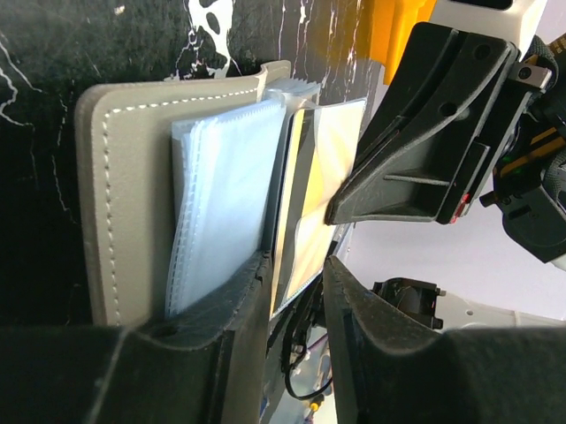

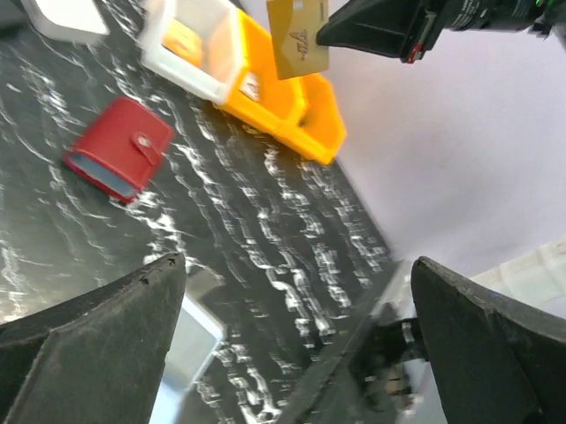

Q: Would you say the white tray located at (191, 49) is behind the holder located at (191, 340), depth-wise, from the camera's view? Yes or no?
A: Yes
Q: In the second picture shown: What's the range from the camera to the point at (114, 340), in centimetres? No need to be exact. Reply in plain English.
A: The point at (114, 340) is at a depth of 9 centimetres.
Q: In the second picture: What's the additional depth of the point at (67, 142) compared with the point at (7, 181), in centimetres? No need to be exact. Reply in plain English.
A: Depth-wise, the point at (67, 142) exceeds the point at (7, 181) by 6 centimetres.
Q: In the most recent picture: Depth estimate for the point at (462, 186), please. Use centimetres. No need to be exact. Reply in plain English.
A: The estimated depth of the point at (462, 186) from the camera is 74 centimetres.
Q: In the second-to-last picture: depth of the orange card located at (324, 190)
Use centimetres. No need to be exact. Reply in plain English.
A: From where the picture was taken, the orange card located at (324, 190) is about 17 centimetres away.
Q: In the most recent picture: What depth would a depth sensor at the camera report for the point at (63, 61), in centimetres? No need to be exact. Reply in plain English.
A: The camera's distance to the point at (63, 61) comes out to 41 centimetres.
